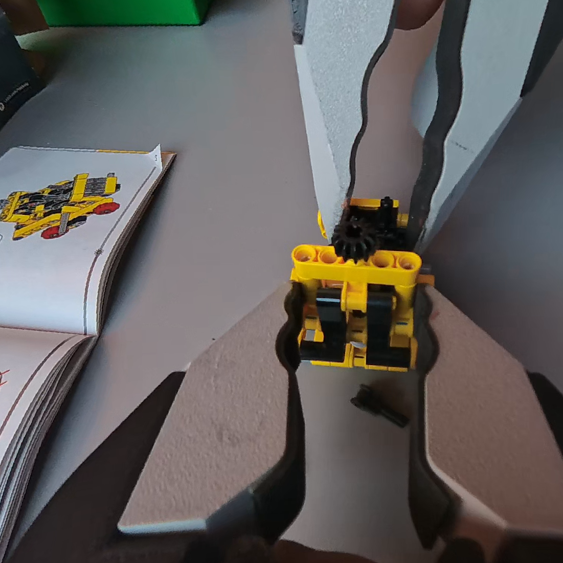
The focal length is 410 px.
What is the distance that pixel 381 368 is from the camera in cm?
15.5

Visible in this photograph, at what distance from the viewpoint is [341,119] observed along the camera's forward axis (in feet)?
0.445

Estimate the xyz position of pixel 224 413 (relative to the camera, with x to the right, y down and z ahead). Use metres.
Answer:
(-0.010, 0.027, 0.084)

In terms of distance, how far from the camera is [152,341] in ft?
0.656

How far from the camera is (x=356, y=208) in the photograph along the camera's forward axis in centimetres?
16.5

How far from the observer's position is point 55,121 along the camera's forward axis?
30.3cm

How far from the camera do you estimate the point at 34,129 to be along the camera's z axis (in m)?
0.303

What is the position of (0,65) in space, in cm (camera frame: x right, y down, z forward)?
(-15.9, -12.4, 29.8)

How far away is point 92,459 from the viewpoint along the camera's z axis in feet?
0.255

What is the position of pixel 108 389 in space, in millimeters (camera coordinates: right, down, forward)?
(-71, 49, 191)

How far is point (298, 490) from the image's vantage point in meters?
0.075

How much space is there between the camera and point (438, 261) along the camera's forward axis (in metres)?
0.191
